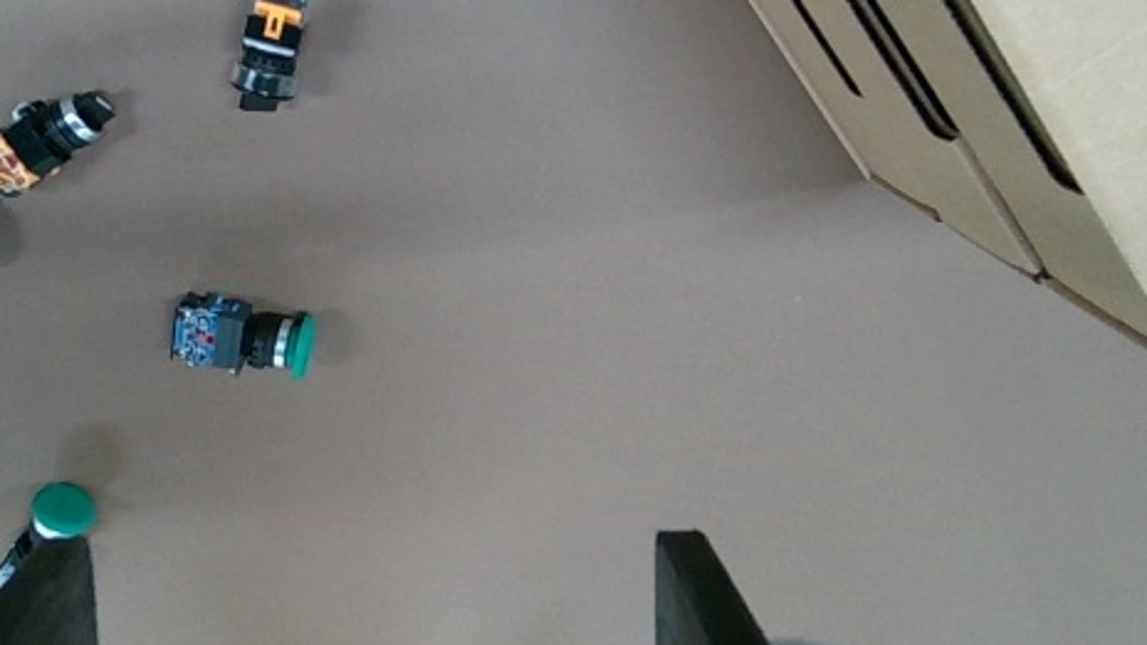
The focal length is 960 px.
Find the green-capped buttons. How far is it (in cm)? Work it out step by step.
Location: (243, 337)
Edges: (171, 327), (311, 342)
Apparent size = sqrt((311 - 171)^2 + (342 - 327)^2) = 141 px
Physical size ≈ 8.0 cm
Depth = focal length * physical size / apparent size = 960 * 8.0 / 141 = 54.5 cm
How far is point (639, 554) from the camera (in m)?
0.62
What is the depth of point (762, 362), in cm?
58.3
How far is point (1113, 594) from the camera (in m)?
0.63
